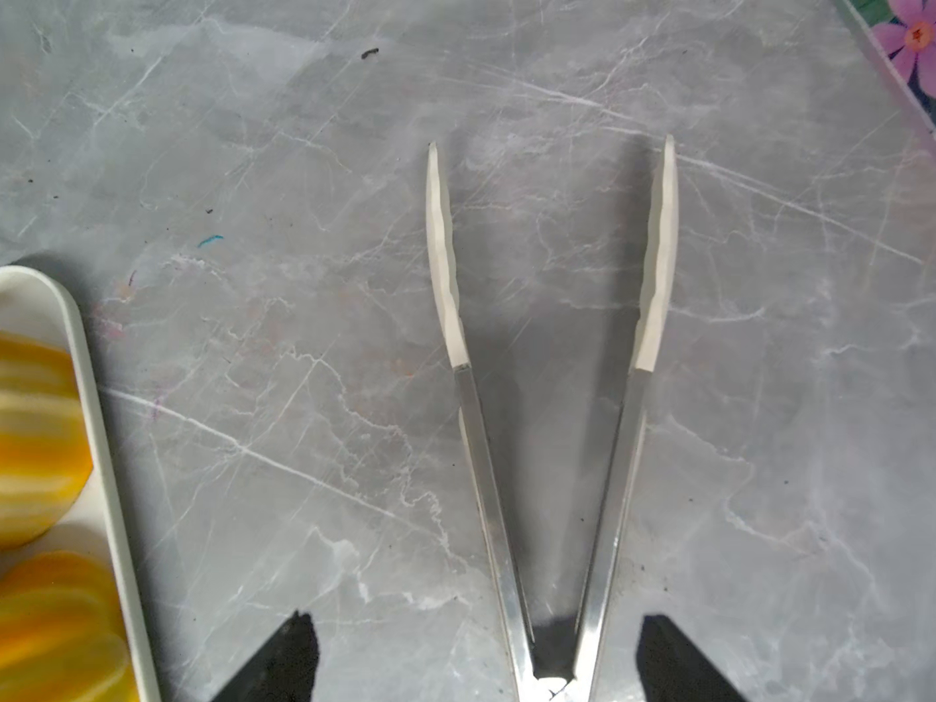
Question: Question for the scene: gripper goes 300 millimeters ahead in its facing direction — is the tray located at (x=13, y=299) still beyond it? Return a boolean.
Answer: False

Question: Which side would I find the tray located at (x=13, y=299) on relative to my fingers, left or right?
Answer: left

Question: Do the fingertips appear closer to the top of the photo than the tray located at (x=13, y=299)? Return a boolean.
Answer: False

